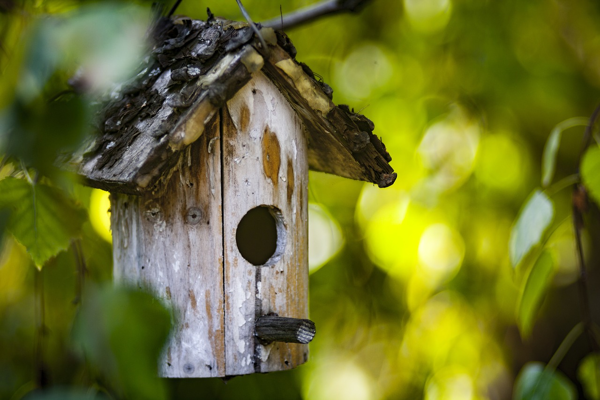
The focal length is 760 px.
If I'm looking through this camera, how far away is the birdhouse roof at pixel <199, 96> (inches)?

17.8

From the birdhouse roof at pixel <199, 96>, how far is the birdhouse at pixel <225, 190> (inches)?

2.7

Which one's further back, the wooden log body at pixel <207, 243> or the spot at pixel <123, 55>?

wooden log body at pixel <207, 243>

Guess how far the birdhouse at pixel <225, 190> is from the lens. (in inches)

19.4

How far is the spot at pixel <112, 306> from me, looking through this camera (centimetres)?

31.6

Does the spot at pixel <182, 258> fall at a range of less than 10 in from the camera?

no

